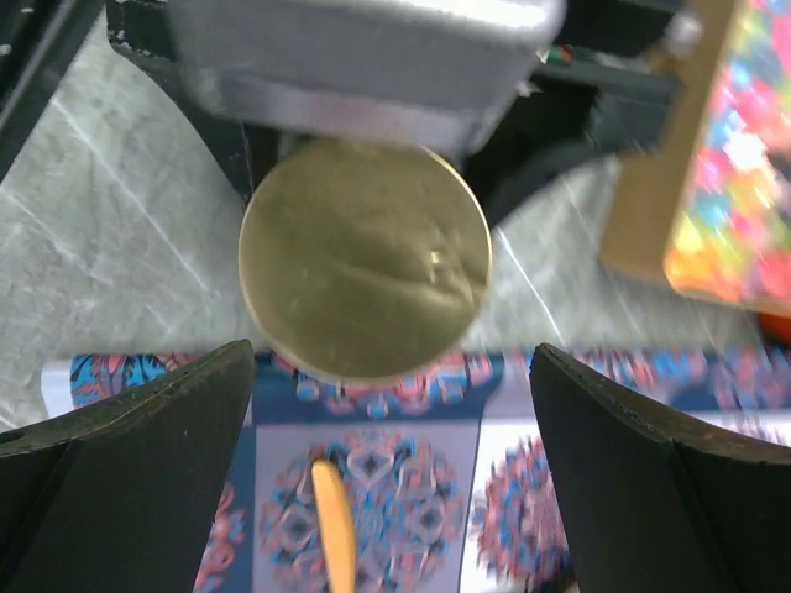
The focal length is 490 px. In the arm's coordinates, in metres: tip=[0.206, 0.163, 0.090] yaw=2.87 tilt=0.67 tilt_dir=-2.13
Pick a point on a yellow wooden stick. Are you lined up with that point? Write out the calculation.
Yellow wooden stick: pixel (336, 525)
Going straight down, the gripper lands at: (381, 341)
Error right in the picture ≈ -0.015 m
Error up in the picture ≈ -0.122 m
Picture right, in the arm's axes = (cos(yaw), sin(yaw)) = (cos(2.87), sin(2.87)) = (-0.963, 0.268)
Picture up, in the arm's axes = (-sin(yaw), cos(yaw)) = (-0.268, -0.963)
Move = error right × picture right + error up × picture up = -0.015 × (-0.963, 0.268) + (-0.122) × (-0.268, -0.963) = (0.047, 0.113) m
Target = tip + move = (0.206, 0.163) + (0.047, 0.113) = (0.253, 0.276) m
Length of the move = √(0.047² + 0.113²) = 0.122 m
Lined up (within 0.02 m)? 0.122 ≥ 0.02, so no
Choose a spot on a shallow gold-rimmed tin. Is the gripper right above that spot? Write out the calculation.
Shallow gold-rimmed tin: pixel (366, 241)
Going straight down, the gripper lands at: (381, 341)
Error right in the picture ≈ -0.005 m
Error up in the picture ≈ 0.033 m
Picture right, in the arm's axes = (cos(yaw), sin(yaw)) = (cos(2.87), sin(2.87)) = (-0.963, 0.268)
Picture up, in the arm's axes = (-sin(yaw), cos(yaw)) = (-0.268, -0.963)
Move = error right × picture right + error up × picture up = -0.005 × (-0.963, 0.268) + 0.033 × (-0.268, -0.963) = (-0.004, -0.033) m
Target = tip + move = (0.206, 0.163) + (-0.004, -0.033) = (0.202, 0.130) m
Length of the move = √((-0.004)² + (-0.033)²) = 0.033 m
Lined up (within 0.02 m)? 0.033 ≥ 0.02, so no
